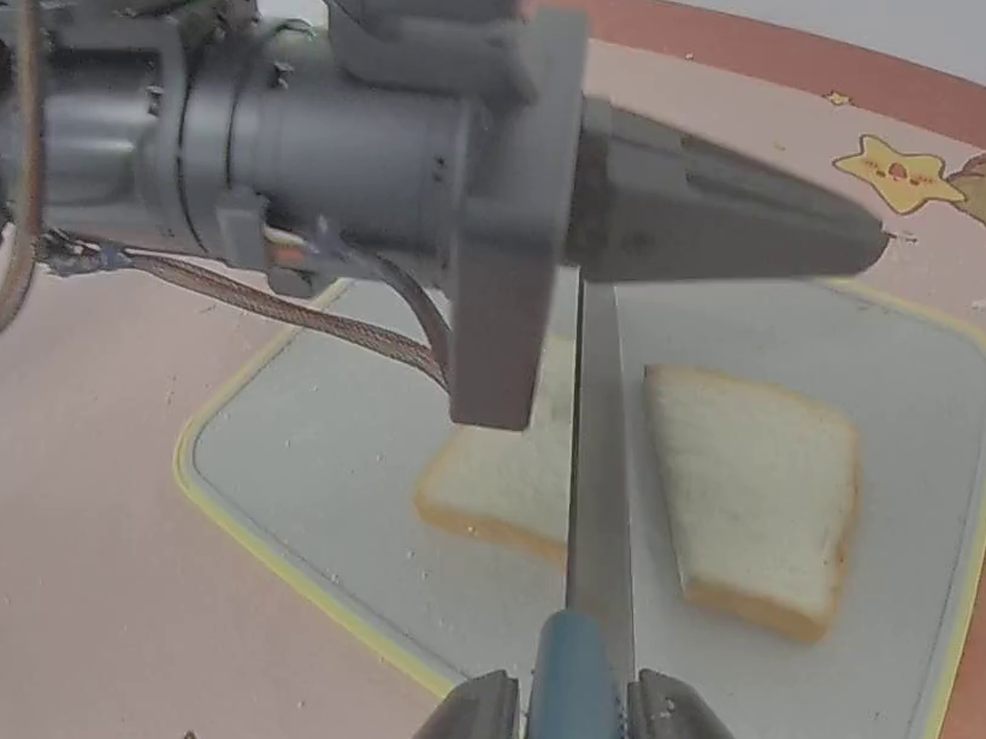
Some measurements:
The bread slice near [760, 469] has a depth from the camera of 17.5 centimetres.
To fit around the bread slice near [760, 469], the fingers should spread 5.4 centimetres.
